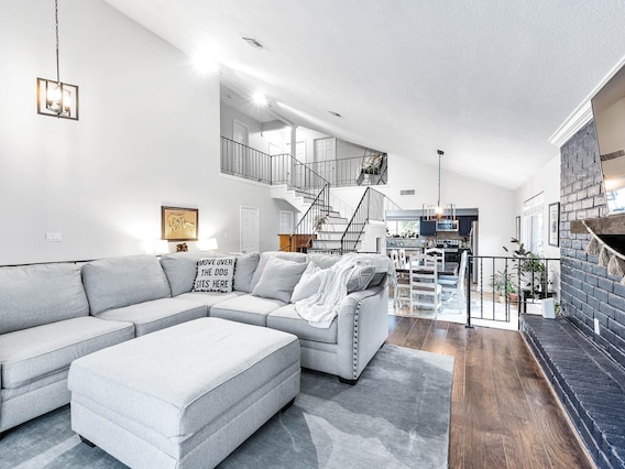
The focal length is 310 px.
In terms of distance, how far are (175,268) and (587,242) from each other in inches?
165

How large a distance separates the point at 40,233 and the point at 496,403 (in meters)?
5.37

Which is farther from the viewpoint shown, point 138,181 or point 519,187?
point 519,187

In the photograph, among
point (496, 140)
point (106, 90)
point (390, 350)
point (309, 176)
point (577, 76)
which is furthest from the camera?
point (309, 176)

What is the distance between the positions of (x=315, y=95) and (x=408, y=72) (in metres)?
2.25

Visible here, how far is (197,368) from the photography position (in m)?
1.64

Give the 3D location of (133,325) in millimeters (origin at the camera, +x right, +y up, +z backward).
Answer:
(-1484, -755, -2639)

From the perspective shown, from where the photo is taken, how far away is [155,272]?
138 inches

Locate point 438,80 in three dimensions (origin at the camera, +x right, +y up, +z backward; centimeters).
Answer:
(107, 130, -258)

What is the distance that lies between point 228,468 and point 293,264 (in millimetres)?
1959

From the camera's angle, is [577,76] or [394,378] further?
[394,378]

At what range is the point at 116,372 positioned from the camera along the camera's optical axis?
162 centimetres

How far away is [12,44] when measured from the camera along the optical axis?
392 cm

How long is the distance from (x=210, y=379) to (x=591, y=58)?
8.55ft

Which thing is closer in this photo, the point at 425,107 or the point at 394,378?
the point at 394,378

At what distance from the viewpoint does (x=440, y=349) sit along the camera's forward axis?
10.3ft

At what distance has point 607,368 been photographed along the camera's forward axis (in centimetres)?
203

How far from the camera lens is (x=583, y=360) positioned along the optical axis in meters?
2.19

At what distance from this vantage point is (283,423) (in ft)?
6.43

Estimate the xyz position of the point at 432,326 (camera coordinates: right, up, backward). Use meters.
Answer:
(1.54, -1.17, -3.89)

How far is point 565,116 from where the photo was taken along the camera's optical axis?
8.17 feet

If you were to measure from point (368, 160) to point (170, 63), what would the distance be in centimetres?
585

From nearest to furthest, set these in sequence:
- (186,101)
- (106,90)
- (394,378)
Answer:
(394,378)
(106,90)
(186,101)
